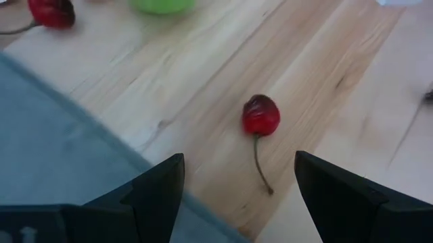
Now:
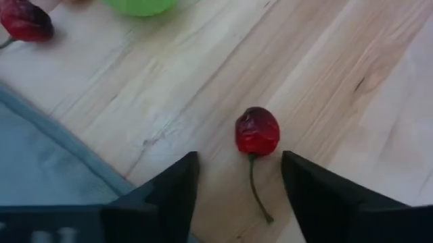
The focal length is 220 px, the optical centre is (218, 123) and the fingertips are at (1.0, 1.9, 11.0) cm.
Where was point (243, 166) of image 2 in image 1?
[248, 145]
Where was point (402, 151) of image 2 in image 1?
[373, 137]
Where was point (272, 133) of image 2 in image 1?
[274, 116]
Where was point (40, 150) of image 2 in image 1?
[62, 126]
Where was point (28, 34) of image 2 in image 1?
[52, 20]
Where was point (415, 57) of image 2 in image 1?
[382, 63]
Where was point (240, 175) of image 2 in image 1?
[245, 153]
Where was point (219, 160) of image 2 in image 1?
[227, 140]
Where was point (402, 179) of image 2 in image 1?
[374, 158]
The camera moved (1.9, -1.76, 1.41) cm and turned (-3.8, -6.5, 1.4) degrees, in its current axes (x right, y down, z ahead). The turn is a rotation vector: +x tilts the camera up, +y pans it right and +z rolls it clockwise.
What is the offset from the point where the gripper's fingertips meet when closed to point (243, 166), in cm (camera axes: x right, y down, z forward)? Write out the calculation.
Match in image 1: (248, 145)
Lens distortion: small
Corrected for the turn = (248, 145) rotated by (3.8, 6.5, -1.4) degrees = (274, 130)
Disparity in y = 130 - 166 = -36 px
Pixels from centre = 130 - 123 = 7 px
Depth = (focal length * move down - pixels from centre * move ahead) / disparity = (220 * (-1.76) - 7 * 1.41) / (-36) = (-387.2 - 9.87) / (-36) = -397.07 / (-36) = 11.0 cm
Right of the camera = (x - centre x) * depth / focal length = (243 - 218) * 11.0 / 220 = 1.2 cm
Down from the camera = (y - centre y) * depth / focal length = (166 - 123) * 11.0 / 220 = 2.1 cm
From the fingertips = (right, down, depth) - fingertips = (1.2, 2.1, 11.0) - (1.0, 1.9, 11.0) = (0.2, 0.2, 0.0) cm
Would the fingertips close on that exact spot? yes
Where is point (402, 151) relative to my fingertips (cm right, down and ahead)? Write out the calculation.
Match in image 1: (373, 137)
Lens distortion: small
Corrected for the turn = (373, 137) rotated by (3.8, 6.5, -1.4) degrees = (414, 119)
Disparity in y = 119 - 151 = -32 px
Pixels from centre = 119 - 123 = -4 px
Depth = (focal length * move down - pixels from centre * move ahead) / disparity = (220 * (-1.76) - (-4) * 1.41) / (-32) = (-387.2 - (-5.64)) / (-32) = -381.56 / (-32) = 11.9 cm
Right of the camera = (x - centre x) * depth / focal length = (402 - 218) * 11.9 / 220 = 10.0 cm
Down from the camera = (y - centre y) * depth / focal length = (151 - 123) * 11.9 / 220 = 1.5 cm
From the fingertips = (right, down, depth) - fingertips = (10.0, 1.5, 11.9) - (1.0, 1.9, 11.0) = (9.0, -0.4, 0.9) cm
Would the fingertips close on that exact spot? no
